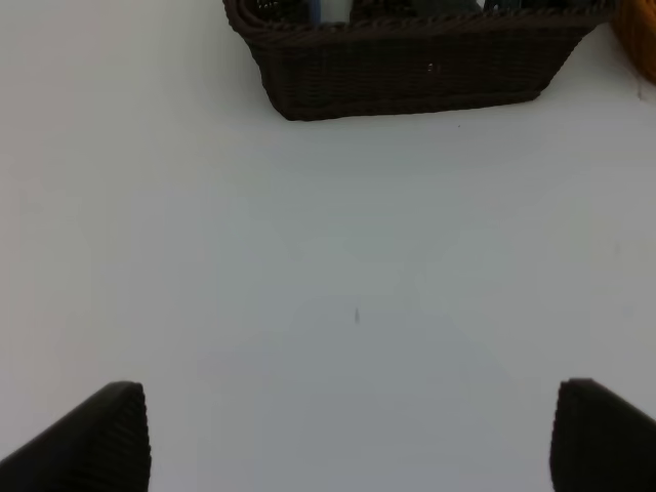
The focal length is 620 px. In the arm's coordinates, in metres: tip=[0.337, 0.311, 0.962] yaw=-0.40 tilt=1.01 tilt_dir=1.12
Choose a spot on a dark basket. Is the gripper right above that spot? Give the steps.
Dark basket: at (410, 72)
Going straight down, the gripper lands: below the picture
Offset right in the picture ≈ 0.079 m
Offset up in the picture ≈ 0.353 m
Picture right, in the arm's axes = (cos(yaw), sin(yaw)) = (cos(-0.40), sin(-0.40)) = (0.921, -0.389)
Picture up, in the arm's axes = (-sin(yaw), cos(yaw)) = (0.389, 0.921)
Move = offset right × picture right + offset up × picture up = 0.079 × (0.921, -0.389) + 0.353 × (0.389, 0.921) = (0.210, 0.294) m
New position = tip + move = (0.337, 0.311) + (0.210, 0.294) = (0.547, 0.605) m
Length of the move = √(0.210² + 0.294²) = 0.361 m
Lined up (within 0.02 m)? 0.361 ≥ 0.02, so no
